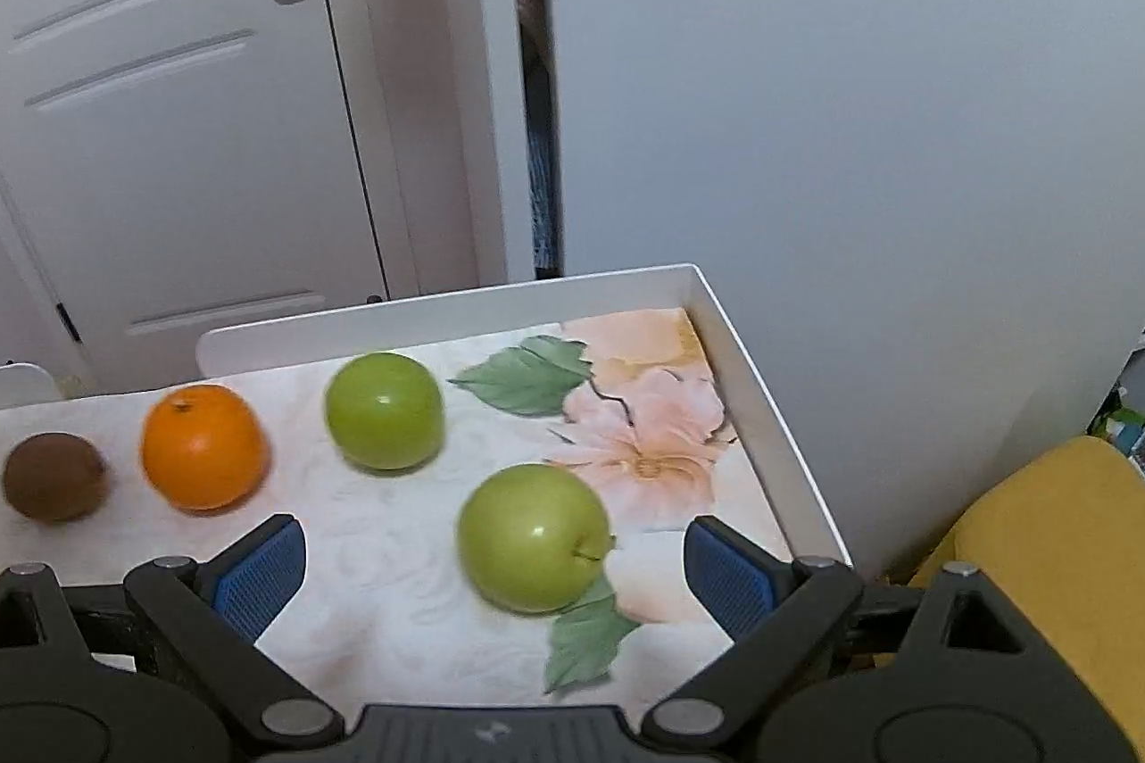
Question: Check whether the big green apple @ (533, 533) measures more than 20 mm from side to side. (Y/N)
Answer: Y

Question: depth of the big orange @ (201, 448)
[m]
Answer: The camera is 0.266 m from the big orange @ (201, 448).

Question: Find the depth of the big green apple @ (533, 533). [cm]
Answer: That's 21.7 cm.

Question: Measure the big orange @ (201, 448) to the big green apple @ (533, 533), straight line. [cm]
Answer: Best guess: 14.9 cm.

